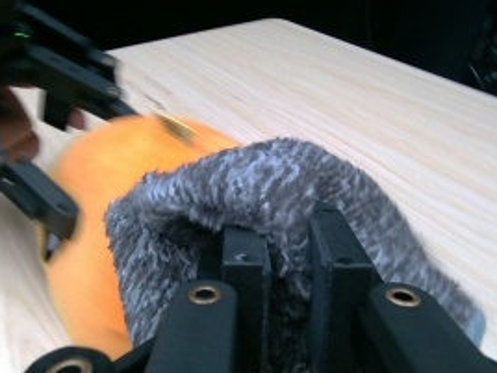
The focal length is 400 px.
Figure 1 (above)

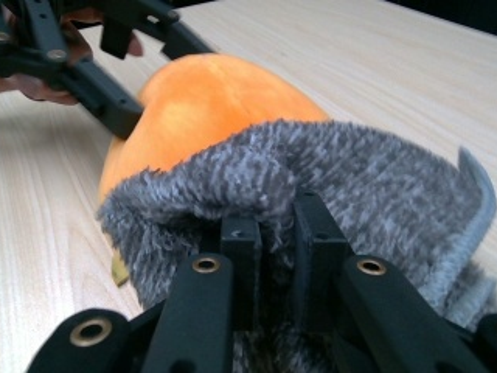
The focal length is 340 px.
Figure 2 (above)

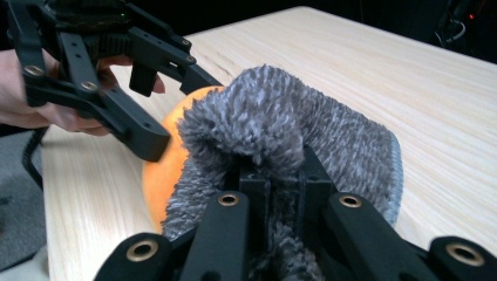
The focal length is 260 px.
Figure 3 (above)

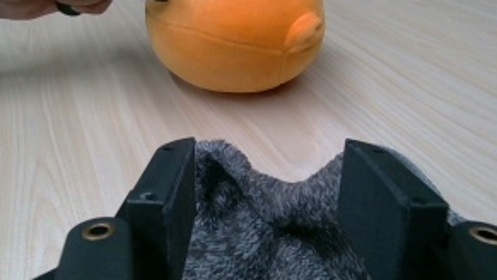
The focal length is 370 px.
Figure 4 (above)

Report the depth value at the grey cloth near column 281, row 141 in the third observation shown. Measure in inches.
3.0 inches from the camera.
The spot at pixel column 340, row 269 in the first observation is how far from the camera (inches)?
About 2.8 inches from the camera.
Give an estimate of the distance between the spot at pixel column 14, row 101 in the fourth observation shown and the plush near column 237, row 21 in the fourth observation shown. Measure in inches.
9.2 inches
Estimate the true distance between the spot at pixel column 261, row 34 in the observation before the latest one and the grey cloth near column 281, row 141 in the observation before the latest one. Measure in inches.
approx 19.5 inches
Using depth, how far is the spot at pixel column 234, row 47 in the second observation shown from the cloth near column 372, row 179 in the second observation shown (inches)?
Estimated: 13.6 inches.
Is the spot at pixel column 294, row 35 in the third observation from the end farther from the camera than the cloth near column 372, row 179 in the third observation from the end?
Yes
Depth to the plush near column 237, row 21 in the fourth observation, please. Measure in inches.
That's 10.1 inches.
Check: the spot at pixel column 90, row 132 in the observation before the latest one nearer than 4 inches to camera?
No
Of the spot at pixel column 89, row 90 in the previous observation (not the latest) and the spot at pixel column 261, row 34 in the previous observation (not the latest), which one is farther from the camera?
Probably the spot at pixel column 261, row 34 in the previous observation (not the latest).
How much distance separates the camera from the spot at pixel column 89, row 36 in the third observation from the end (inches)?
Its depth is about 17.3 inches.
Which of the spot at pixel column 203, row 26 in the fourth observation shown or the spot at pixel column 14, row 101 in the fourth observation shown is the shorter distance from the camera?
Should be the spot at pixel column 203, row 26 in the fourth observation shown.
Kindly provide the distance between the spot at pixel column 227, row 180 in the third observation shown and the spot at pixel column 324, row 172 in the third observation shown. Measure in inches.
Somewhere around 1.2 inches.
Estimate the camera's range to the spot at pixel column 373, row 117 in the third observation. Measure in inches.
Close to 12.0 inches.
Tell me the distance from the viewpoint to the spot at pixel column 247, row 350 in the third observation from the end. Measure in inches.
Close to 3.3 inches.
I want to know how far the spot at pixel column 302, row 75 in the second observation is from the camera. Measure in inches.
14.3 inches.
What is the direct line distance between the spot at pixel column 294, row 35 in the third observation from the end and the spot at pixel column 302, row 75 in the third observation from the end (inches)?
Around 4.4 inches, point to point.
